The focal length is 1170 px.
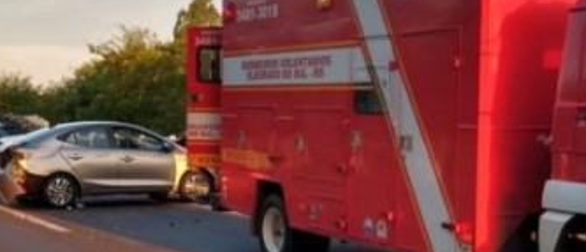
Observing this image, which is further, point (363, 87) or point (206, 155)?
point (206, 155)

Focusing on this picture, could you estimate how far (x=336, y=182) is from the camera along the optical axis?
10.8 metres

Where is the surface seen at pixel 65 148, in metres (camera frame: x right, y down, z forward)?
(-3.94, 0.40, 20.11)

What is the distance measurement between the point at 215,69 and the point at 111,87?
26.5 metres

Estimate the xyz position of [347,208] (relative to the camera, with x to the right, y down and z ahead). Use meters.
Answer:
(0.49, 0.75, 10.68)

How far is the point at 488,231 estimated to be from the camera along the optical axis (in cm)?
890

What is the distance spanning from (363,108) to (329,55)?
0.79 m

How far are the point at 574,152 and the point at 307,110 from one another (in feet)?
11.6

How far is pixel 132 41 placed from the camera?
40745 mm

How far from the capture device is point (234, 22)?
12.8 m

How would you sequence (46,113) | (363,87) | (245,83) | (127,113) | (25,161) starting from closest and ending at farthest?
1. (363,87)
2. (245,83)
3. (25,161)
4. (127,113)
5. (46,113)

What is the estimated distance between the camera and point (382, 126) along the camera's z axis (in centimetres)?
1012

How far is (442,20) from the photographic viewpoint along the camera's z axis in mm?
9231

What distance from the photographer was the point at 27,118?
3740 cm

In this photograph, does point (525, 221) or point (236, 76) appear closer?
point (525, 221)

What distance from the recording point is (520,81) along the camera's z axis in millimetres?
8904

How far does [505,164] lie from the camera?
29.3 feet

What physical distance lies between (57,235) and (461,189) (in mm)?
7913

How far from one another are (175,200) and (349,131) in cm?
1152

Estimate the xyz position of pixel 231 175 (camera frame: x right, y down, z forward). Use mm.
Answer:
(-693, 552, 13115)

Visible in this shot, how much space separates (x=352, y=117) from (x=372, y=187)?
2.22 feet

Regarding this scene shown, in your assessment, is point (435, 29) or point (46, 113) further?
point (46, 113)

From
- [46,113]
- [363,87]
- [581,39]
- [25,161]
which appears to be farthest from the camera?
[46,113]
